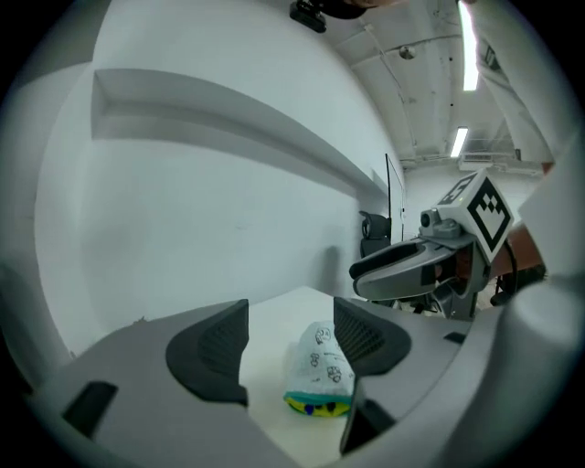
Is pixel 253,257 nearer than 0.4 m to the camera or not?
no
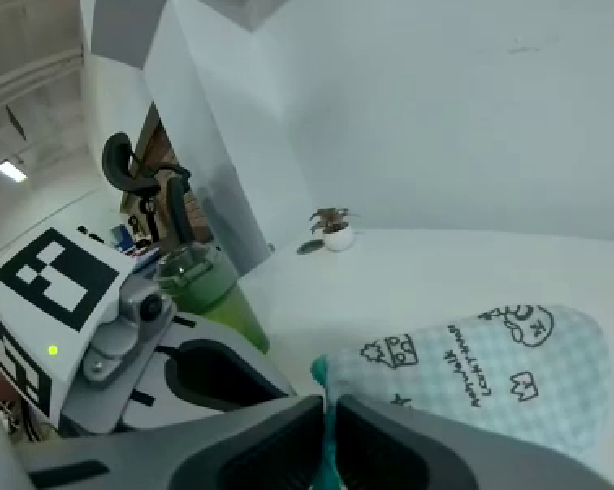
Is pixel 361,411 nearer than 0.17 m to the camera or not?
yes
